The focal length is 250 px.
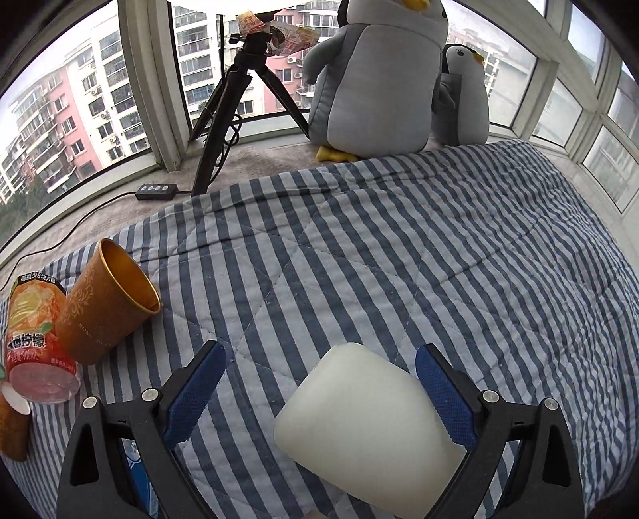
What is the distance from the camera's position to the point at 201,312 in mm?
172

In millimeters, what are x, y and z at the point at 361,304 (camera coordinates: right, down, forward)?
(30, 24, 183)

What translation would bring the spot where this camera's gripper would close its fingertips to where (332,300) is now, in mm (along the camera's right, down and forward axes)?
(9, -14, 53)

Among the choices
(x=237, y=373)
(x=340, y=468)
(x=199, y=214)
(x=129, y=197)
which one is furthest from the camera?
(x=129, y=197)

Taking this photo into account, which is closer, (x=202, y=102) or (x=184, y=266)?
(x=184, y=266)

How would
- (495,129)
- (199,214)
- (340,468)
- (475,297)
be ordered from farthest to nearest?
(495,129)
(199,214)
(475,297)
(340,468)

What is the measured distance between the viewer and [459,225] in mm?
235

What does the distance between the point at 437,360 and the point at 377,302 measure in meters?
0.094

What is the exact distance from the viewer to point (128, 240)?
20.4 cm

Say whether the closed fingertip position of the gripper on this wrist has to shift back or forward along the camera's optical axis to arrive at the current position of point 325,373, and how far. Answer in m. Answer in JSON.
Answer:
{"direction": "back", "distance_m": 0.027}

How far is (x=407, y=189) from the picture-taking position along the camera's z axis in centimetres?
25.4

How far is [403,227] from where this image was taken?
0.226 m

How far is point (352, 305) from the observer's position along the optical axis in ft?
0.597

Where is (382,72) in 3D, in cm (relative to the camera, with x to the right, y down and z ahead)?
(7.2, -23.7, 21.4)

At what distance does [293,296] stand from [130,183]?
32.8cm

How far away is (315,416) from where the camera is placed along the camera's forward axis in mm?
89

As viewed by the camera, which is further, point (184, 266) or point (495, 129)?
point (495, 129)

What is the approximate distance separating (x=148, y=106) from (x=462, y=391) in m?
0.403

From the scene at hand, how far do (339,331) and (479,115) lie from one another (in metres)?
0.426

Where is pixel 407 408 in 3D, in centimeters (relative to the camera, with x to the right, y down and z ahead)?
(3.6, 5.7, 8.8)

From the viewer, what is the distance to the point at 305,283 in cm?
19.0

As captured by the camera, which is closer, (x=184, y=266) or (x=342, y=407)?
(x=342, y=407)

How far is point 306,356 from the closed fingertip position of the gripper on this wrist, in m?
0.039

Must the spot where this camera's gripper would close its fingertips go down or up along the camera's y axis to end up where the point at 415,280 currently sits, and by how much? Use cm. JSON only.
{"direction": "up", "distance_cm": 2.8}

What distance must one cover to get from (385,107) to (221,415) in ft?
1.150

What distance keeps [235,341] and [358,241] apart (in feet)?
0.428

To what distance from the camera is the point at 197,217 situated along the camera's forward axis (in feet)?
0.723
